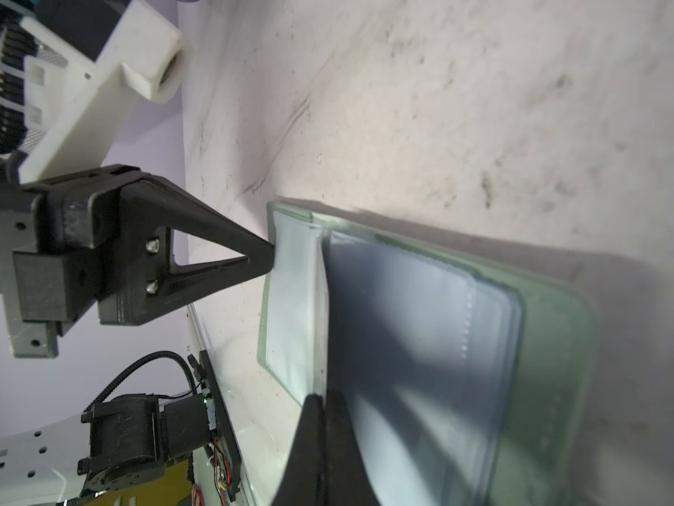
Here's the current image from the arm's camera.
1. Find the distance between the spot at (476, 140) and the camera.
0.070 meters
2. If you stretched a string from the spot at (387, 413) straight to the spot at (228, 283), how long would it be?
0.106 meters
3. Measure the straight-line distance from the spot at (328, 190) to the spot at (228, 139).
0.168 meters
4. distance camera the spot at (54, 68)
0.114 meters
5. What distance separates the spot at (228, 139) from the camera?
0.245 meters
